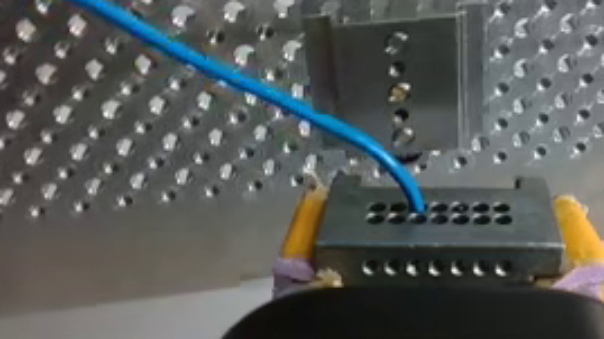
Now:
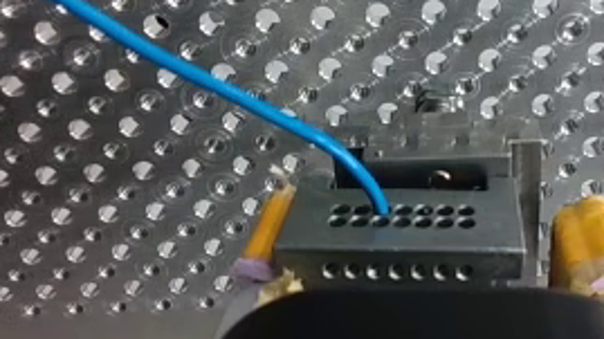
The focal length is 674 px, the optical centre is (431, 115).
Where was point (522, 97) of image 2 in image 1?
out of view
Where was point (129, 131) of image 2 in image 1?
[78, 30]
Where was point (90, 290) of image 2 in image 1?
[52, 192]
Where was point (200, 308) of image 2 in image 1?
[163, 202]
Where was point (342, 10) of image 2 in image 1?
out of view
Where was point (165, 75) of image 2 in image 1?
out of view
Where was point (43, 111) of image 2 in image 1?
out of view
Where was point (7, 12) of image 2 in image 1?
out of view
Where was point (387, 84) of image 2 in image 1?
out of view
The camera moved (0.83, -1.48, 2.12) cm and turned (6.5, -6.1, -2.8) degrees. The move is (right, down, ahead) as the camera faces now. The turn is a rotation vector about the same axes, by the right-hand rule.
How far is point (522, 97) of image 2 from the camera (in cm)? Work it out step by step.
Match in image 1: out of view, so can't triangulate
Depth by eye: about 25.8 cm
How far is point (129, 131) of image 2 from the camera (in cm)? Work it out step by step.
Match in image 1: (78, 30)
Lens distortion: small
Without the rotation = (78, 30) rotated by (-6.5, 6.1, 2.8) degrees = (170, 95)
Shift in x = 170 - 129 = 41 px
Pixels from centre = 170 - 431 = -261 px
Depth = (focal length * move right - pixels from centre * move ahead) / shift = (674 * 0.83 - (-261) * 2.12) / 41 = (559.42 - (-553.32)) / 41 = 1112.74 / 41 = 27.1 cm
